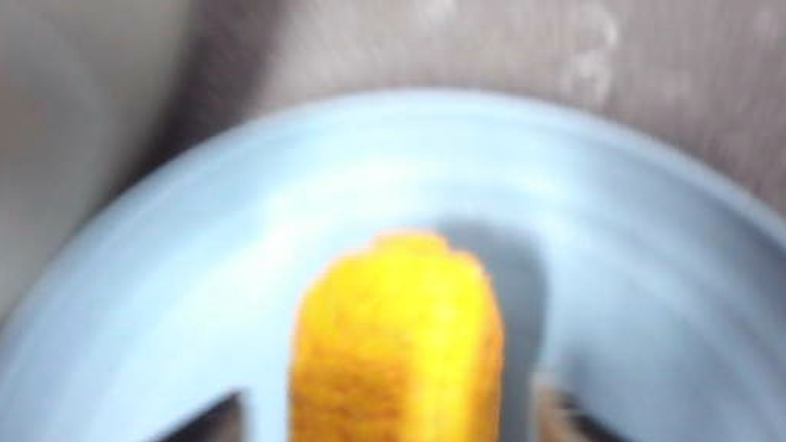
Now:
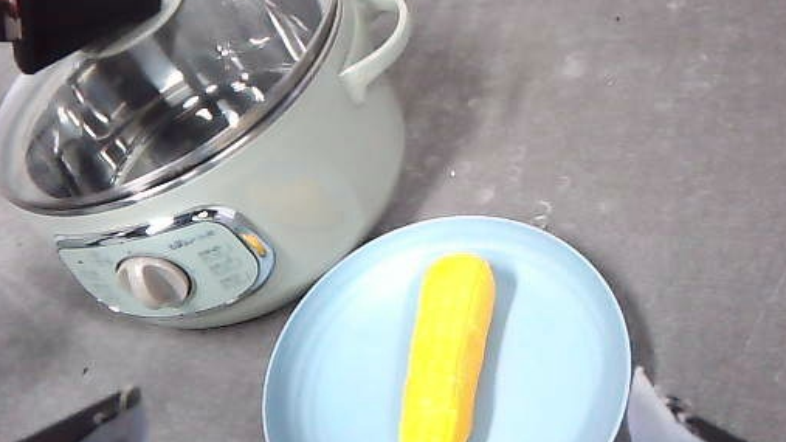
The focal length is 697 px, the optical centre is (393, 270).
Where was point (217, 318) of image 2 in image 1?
out of view
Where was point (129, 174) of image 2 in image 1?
out of view
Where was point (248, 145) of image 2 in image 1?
out of view
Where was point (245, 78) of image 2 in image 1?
out of view
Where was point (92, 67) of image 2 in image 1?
out of view
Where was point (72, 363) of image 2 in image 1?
out of view
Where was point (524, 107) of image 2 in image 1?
out of view
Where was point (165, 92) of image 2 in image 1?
out of view
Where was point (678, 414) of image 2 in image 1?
on the gripper
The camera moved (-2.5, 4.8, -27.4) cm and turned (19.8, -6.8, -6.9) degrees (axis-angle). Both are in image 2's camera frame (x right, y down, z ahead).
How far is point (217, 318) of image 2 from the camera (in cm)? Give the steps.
Same point in image 1: out of view, so can't triangulate
Depth ≈ 42.5 cm
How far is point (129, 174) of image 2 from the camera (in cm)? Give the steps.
Same point in image 1: out of view, so can't triangulate
Depth ≈ 49.8 cm
